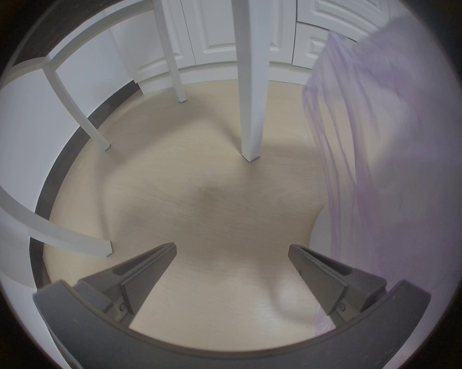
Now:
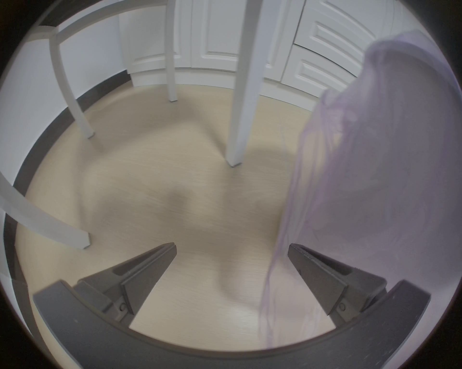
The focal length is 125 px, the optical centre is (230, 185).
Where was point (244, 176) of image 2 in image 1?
[264, 171]
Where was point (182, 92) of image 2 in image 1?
[191, 91]
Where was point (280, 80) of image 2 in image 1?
[291, 62]
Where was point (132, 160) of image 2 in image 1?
[147, 167]
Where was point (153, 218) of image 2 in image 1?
[171, 223]
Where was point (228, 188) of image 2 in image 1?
[246, 186]
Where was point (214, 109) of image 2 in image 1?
[225, 103]
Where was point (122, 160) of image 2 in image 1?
[138, 168]
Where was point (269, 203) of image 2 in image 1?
[294, 199]
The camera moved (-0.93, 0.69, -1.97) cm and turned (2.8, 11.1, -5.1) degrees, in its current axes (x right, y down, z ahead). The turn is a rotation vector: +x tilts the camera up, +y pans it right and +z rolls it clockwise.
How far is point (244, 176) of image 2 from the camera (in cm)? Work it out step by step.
In image 1: (264, 171)
Lens distortion: small
Corrected for the turn = (264, 171) rotated by (-2.8, -11.1, 5.1) degrees = (240, 179)
Disparity in x = 240 - 244 = -4 px, too small to triangulate
Depth by eye: about 24.0 cm
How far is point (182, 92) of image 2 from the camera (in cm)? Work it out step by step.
In image 1: (191, 91)
Lens distortion: too large to triangulate
Depth by eye: about 43.8 cm
